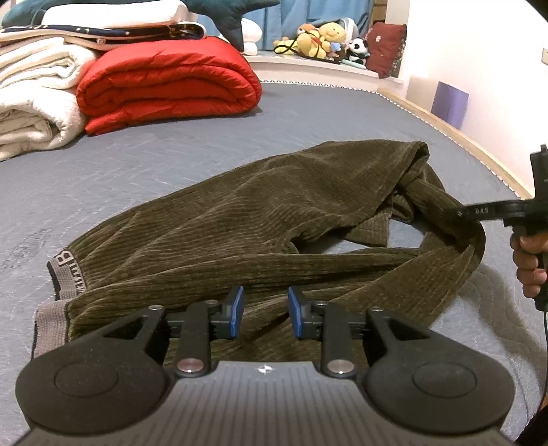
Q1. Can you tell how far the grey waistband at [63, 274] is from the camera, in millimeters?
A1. 230 mm

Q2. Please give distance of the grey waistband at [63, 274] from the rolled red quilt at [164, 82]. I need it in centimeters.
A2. 57.7 cm

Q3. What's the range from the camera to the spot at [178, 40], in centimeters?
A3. 57.7 cm

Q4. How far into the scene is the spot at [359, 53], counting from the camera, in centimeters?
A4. 118.2 cm

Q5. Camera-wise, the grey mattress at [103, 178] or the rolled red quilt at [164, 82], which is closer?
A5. The grey mattress

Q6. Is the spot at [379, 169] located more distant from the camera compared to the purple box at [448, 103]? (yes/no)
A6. No

